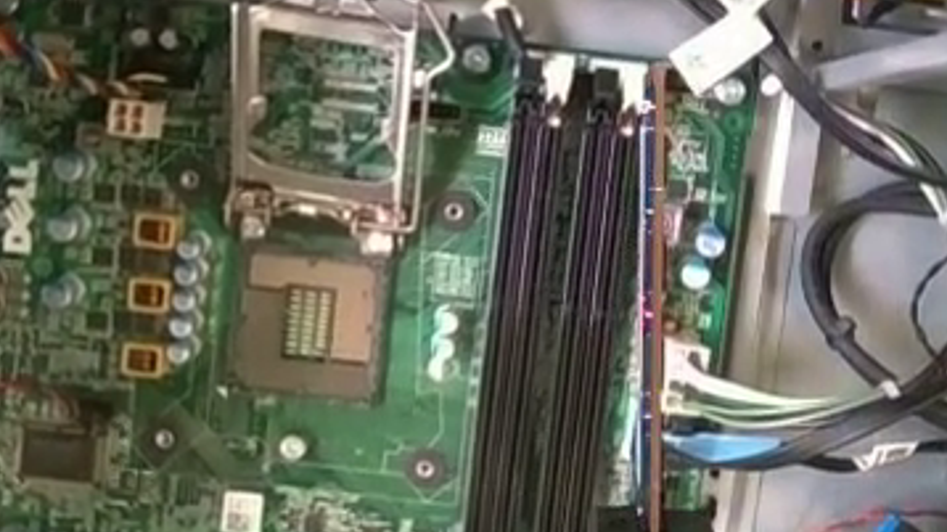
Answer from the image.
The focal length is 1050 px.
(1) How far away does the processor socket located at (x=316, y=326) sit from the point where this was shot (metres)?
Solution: 0.298 m
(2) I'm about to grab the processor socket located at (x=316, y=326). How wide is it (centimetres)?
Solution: 4.2 cm
